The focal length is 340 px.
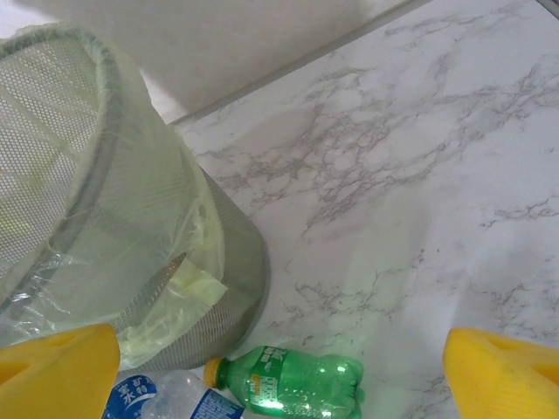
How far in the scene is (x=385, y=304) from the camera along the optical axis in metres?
0.361

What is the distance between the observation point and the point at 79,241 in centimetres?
15.4

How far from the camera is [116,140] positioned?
0.175m

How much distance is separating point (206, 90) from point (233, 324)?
1.325 feet

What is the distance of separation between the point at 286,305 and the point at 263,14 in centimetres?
40.9

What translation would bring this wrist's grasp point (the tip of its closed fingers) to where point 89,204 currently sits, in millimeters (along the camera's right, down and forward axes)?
(-90, -40, 68)

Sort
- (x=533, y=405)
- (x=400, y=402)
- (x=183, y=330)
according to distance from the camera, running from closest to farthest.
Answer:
(x=533, y=405) < (x=183, y=330) < (x=400, y=402)

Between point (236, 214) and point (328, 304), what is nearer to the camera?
point (236, 214)

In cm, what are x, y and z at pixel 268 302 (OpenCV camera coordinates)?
(-1.3, 10.7, 40.8)

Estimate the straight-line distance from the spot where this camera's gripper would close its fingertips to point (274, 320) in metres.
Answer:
0.317

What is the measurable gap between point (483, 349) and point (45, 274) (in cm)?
16.4

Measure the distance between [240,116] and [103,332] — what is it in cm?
49.8

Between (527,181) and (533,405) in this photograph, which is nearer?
(533,405)

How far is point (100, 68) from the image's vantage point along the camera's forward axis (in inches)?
8.11

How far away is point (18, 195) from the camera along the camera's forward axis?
0.354 m

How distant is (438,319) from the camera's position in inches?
13.29

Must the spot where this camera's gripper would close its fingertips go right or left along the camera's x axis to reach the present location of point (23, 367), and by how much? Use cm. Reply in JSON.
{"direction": "left", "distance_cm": 5.3}

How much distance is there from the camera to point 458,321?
33.1cm

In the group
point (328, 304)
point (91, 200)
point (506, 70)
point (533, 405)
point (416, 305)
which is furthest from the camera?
point (506, 70)

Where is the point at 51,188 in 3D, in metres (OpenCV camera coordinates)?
(-0.251, -0.026, 0.375)

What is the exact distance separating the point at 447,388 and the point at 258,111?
0.435 meters

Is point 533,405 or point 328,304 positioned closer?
point 533,405

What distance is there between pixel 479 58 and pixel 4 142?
0.547m

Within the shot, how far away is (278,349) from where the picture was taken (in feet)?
1.135

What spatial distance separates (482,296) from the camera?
0.332m

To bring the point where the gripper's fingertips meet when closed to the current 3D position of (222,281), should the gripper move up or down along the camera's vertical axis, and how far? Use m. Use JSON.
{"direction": "down", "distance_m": 0.025}

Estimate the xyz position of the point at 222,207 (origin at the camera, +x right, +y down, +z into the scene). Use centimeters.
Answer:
(-5.1, -0.5, 31.1)
